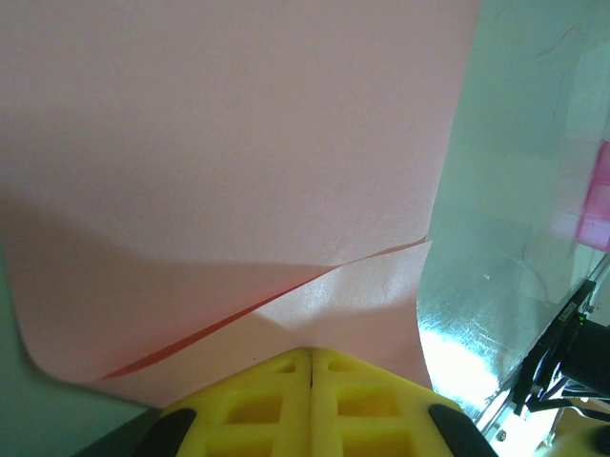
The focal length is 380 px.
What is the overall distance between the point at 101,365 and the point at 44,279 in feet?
0.056

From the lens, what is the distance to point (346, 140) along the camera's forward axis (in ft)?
0.261

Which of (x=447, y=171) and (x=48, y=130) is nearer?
(x=48, y=130)

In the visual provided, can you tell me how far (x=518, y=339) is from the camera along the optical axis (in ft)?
0.882

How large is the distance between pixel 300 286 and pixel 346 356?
19 mm

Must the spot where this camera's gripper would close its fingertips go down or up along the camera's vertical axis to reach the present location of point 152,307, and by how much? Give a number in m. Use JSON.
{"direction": "up", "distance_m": 0.022}

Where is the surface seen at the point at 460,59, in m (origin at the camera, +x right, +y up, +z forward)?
(0.042, 0.046, 0.100)

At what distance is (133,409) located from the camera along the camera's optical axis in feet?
0.210

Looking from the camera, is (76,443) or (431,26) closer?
(76,443)

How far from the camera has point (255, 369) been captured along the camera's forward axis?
0.078 m

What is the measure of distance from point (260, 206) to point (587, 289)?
490 millimetres

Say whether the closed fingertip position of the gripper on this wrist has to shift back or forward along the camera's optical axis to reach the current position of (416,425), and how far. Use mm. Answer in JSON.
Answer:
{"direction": "back", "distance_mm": 34}

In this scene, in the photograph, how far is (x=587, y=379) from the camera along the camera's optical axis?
350 mm

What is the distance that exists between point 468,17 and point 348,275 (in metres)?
0.074

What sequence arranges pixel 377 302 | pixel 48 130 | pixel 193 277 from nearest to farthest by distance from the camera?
pixel 48 130 → pixel 193 277 → pixel 377 302

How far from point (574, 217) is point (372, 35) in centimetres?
26.8

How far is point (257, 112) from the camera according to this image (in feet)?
0.206

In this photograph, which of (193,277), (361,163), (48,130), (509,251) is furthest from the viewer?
(509,251)

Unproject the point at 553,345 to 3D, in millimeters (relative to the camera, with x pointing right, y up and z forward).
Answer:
(230, -109, 344)

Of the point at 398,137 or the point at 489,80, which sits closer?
the point at 398,137

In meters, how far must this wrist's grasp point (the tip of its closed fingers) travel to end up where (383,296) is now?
0.030

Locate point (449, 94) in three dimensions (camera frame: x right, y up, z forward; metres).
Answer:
(0.039, 0.036, 0.102)

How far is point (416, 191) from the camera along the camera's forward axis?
0.344 ft

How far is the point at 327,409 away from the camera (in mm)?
63

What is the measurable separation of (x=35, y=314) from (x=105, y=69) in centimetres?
3.3

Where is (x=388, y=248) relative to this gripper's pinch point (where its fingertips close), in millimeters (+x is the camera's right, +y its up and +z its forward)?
(21, 29, 10)

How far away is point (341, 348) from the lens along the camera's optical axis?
10.3 centimetres
